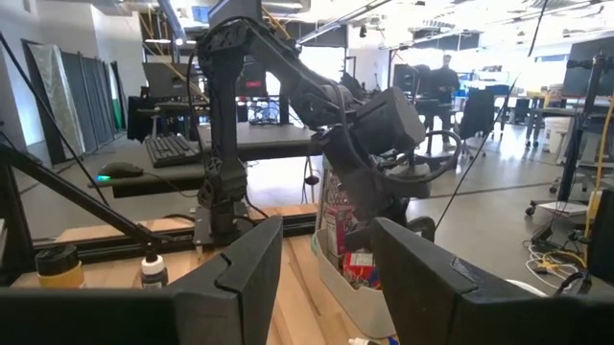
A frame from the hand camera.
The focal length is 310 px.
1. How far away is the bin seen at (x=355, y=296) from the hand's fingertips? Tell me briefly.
Right now, the bin seen at (x=355, y=296) is 0.375 metres from the gripper tips.
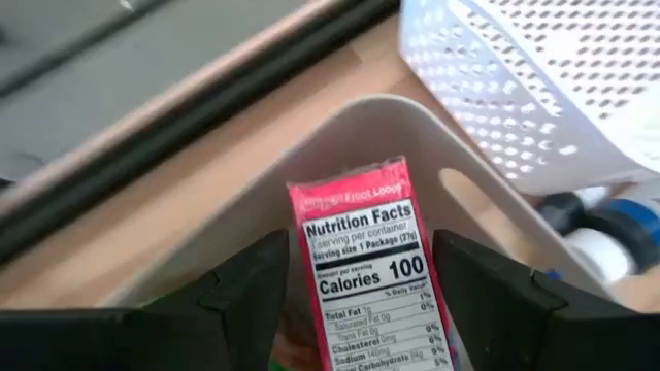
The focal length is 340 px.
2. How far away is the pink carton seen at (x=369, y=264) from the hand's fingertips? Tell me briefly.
Right now, the pink carton seen at (x=369, y=264) is 0.011 metres from the gripper tips.
